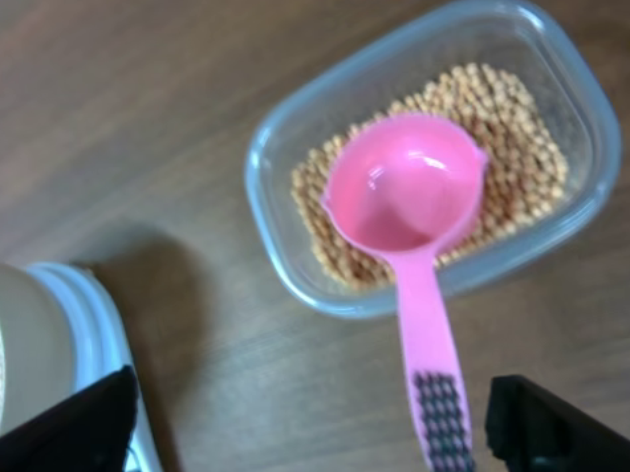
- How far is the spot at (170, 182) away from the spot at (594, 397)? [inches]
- 12.2 inches
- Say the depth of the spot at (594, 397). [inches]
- 8.6 inches
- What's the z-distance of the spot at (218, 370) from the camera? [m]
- 0.300 meters
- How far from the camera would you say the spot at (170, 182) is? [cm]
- 33.6 centimeters
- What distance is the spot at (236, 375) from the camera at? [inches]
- 11.6 inches
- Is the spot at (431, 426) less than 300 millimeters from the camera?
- yep
